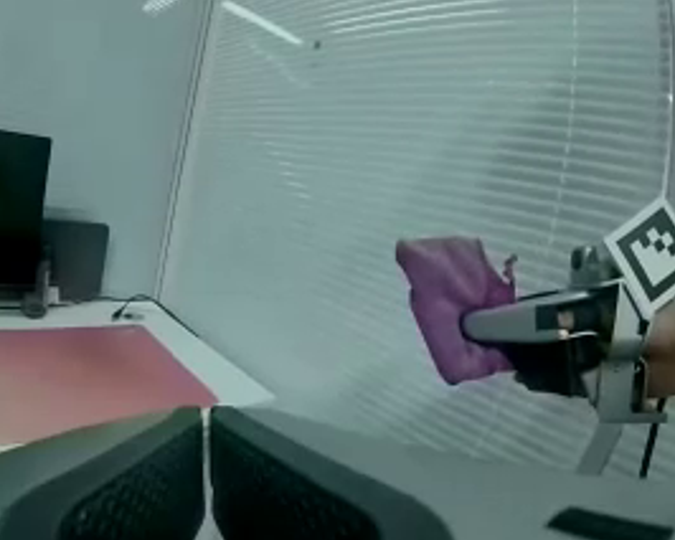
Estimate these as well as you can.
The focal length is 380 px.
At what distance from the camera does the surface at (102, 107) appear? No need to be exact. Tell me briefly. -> Relative to the camera, the surface at (102, 107) sits at a depth of 0.88m.
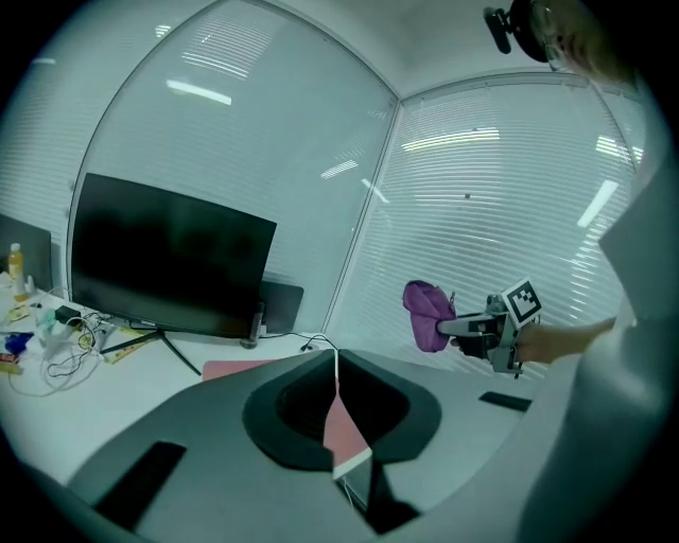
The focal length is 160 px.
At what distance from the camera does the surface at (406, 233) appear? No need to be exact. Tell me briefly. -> Relative to the camera, the surface at (406, 233) sits at a depth of 0.66m.
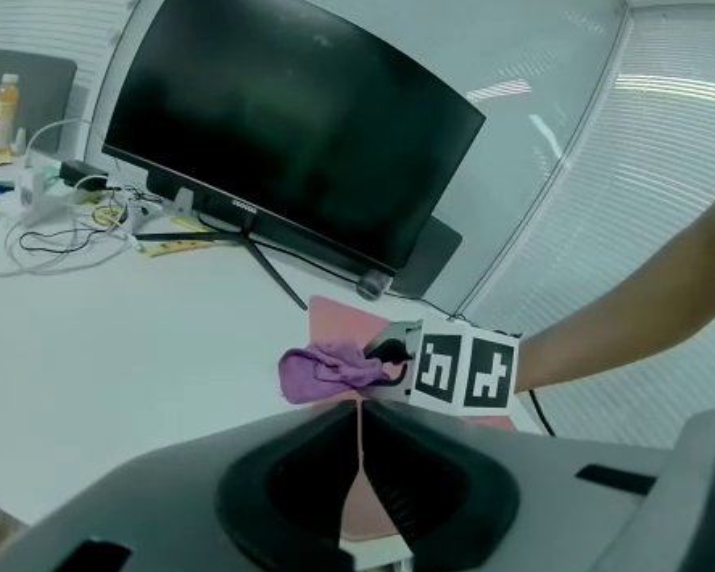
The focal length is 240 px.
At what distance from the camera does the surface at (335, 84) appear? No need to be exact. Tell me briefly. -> Relative to the camera, the surface at (335, 84) sits at a depth of 0.31m.
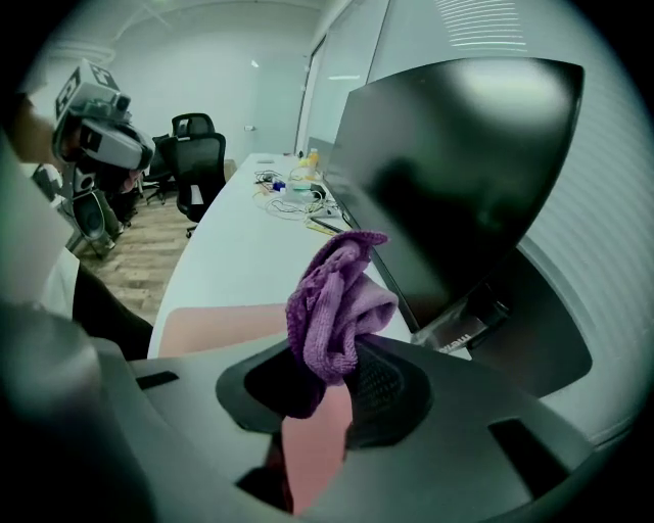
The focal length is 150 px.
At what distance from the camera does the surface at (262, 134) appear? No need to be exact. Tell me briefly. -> Relative to the camera, the surface at (262, 134) sits at a depth of 2.02m.
